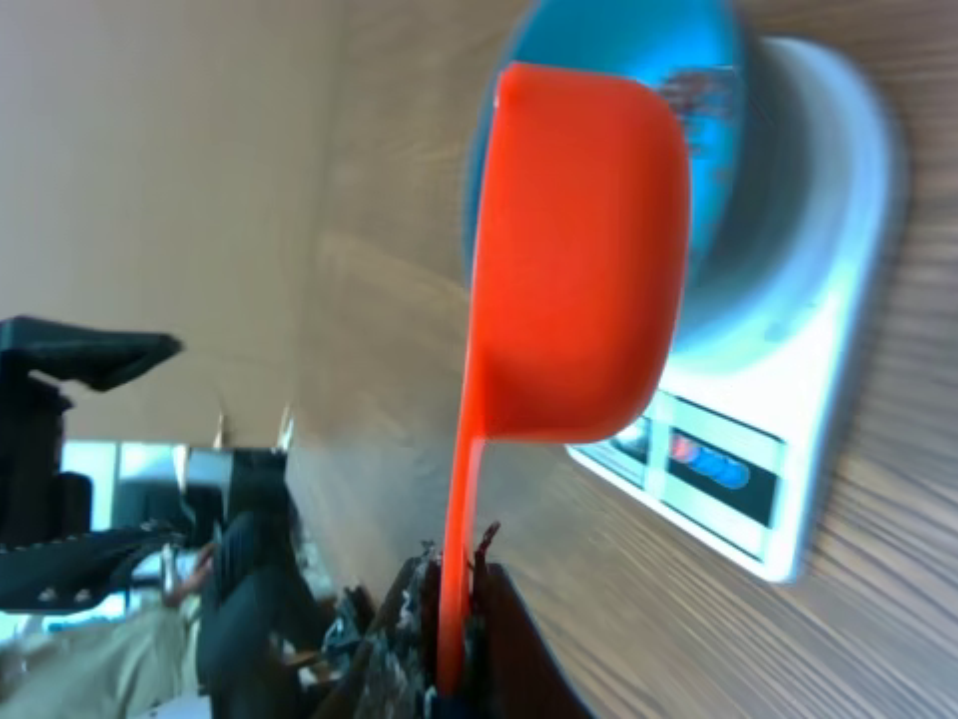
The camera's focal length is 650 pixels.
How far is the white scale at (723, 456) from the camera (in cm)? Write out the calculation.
Real size ≈ 19.5 cm
Opposite edges: (677, 523), (879, 98)
Size in the image = √((879 − 677)² + (523 − 98)²) = 471 px
Depth = focal length × real size / size in the image = 650 × 19.5 / 471 = 26.9 cm
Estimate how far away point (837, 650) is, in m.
0.25
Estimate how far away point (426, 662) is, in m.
0.07
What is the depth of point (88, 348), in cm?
33.0
